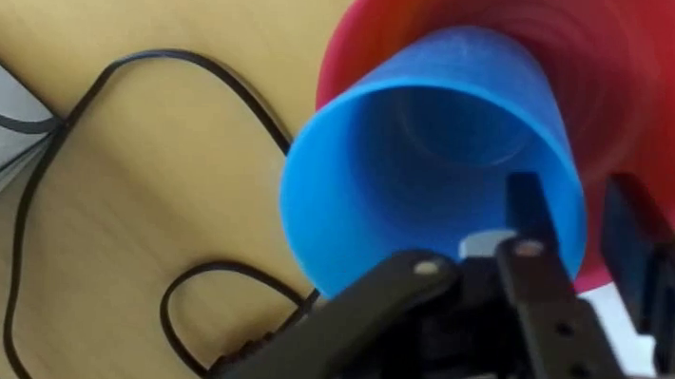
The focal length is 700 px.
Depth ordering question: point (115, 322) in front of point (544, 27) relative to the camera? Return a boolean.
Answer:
false
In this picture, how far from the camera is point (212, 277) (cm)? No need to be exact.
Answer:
33 centimetres
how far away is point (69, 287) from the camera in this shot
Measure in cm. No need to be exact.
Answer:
35 centimetres
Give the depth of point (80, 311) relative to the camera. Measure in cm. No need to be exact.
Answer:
35 centimetres
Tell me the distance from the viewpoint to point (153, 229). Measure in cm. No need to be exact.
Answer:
32 centimetres
